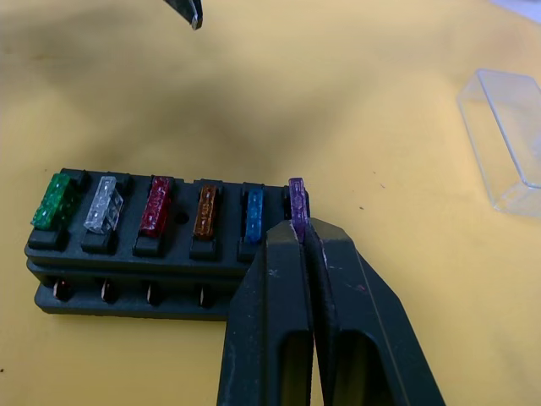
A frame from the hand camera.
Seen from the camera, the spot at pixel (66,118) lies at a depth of 18 cm.
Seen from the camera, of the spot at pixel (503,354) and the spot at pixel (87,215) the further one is the spot at pixel (503,354).
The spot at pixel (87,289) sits 12 cm from the camera.
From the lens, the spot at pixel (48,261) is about 10 cm away.
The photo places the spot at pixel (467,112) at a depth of 23 cm.
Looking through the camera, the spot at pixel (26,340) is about 12 cm away.
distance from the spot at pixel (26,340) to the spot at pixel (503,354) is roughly 19 cm
